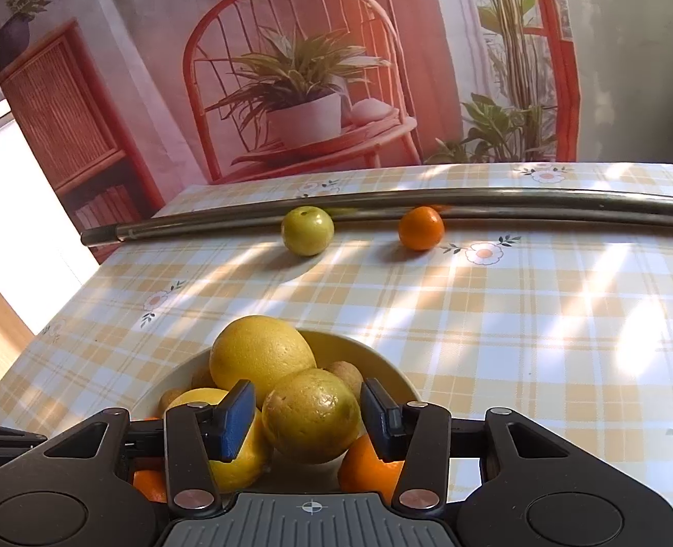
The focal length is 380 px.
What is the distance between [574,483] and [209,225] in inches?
17.66

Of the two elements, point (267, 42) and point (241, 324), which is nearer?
point (241, 324)

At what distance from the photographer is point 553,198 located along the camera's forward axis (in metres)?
0.288

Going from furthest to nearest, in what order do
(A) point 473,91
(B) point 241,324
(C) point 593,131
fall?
(C) point 593,131 > (A) point 473,91 > (B) point 241,324

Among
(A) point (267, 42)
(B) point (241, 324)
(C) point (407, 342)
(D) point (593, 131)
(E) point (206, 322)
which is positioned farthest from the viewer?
(D) point (593, 131)

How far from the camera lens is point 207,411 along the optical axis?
100 millimetres

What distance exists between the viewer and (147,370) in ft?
0.937

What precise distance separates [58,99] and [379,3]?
2.002 ft

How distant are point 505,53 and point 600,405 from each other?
2.584 ft

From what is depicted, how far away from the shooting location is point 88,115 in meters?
0.545

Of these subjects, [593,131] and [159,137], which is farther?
[593,131]

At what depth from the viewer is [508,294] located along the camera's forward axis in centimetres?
25.3

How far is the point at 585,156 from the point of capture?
114.6 cm

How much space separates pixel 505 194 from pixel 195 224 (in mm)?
355

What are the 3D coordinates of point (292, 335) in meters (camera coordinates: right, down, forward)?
(-0.024, 0.034, 0.212)

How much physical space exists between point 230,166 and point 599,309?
65.5 centimetres

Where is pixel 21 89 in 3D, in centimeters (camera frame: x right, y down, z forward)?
(-56.8, -35.8, 46.3)

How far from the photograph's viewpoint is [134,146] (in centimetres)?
61.0

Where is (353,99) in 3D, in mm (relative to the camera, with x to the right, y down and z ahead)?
(37, -331, 674)

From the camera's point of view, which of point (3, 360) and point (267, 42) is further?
point (3, 360)

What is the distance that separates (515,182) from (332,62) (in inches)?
16.87

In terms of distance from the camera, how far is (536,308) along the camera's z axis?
0.235 m

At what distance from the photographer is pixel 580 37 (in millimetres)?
893
